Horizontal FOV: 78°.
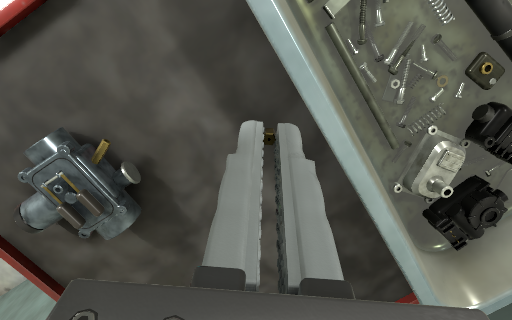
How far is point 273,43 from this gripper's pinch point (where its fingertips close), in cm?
6.3

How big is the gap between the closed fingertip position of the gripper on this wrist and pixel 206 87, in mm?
120

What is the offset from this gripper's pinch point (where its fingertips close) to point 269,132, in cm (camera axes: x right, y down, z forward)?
(0.0, -0.2, -0.3)

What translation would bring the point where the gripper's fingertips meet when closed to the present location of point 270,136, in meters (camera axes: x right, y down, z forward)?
(0.001, 0.000, -0.003)

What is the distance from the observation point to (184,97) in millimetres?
267

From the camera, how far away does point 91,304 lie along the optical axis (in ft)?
0.187

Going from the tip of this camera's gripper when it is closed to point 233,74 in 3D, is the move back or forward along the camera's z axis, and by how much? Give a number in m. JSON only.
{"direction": "forward", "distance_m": 0.096}

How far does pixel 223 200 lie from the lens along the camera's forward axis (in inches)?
4.05

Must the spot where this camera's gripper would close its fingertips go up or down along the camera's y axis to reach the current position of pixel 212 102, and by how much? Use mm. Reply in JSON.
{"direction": "up", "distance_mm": 37}

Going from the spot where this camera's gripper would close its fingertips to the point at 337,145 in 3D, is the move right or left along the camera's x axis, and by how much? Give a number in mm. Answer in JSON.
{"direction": "right", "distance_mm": 50}

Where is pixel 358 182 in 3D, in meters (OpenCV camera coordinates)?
(0.075, 0.016, 0.233)

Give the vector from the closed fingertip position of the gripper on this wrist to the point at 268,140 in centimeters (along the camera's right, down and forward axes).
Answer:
(0.0, 0.2, -0.2)

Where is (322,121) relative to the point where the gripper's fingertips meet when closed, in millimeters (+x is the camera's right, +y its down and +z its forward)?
(38, -13, 46)

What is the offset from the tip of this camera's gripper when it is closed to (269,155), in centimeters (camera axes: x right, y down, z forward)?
(0.6, 0.8, 12.7)

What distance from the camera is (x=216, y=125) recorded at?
0.914ft

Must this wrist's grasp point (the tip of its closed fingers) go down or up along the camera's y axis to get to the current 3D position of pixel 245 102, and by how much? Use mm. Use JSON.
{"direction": "up", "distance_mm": 37}

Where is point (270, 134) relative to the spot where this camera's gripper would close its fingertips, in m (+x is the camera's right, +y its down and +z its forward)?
(0.001, -0.001, -0.004)
